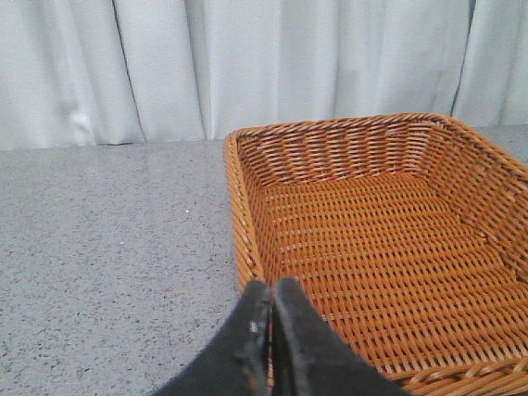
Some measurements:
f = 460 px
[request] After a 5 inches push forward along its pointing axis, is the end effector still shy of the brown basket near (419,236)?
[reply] yes
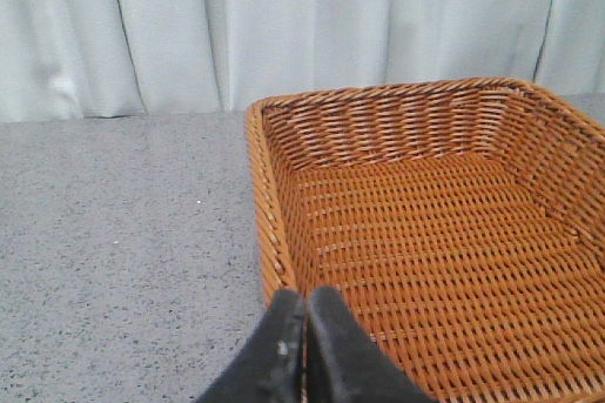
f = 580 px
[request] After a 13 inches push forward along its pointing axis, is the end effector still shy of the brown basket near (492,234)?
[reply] no
